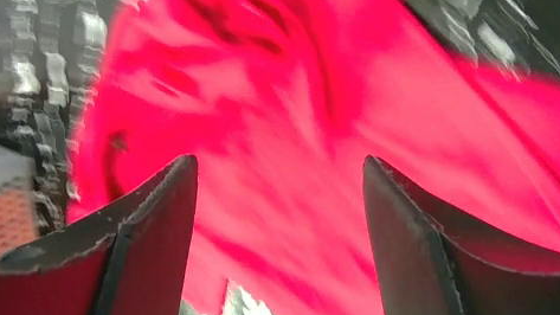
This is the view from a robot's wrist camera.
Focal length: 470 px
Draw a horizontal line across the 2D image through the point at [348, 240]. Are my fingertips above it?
Yes.

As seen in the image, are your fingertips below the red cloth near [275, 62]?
Yes.

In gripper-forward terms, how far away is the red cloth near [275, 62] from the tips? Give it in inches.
4.8 in in the pointing direction.

